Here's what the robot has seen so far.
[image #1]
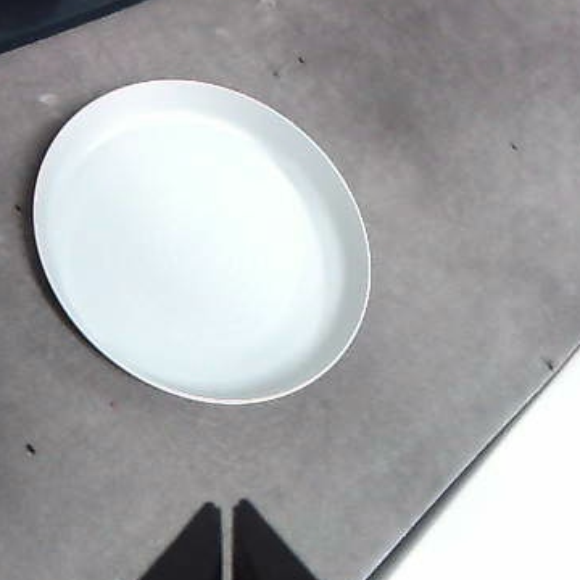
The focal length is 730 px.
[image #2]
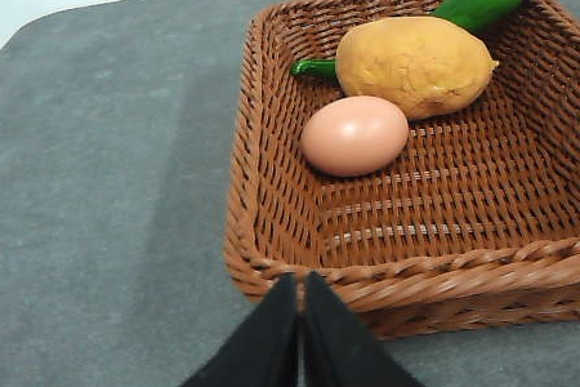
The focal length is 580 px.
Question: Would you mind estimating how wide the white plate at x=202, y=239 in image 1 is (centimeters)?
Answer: 18.9 centimeters

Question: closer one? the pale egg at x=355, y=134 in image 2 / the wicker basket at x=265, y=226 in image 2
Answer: the wicker basket

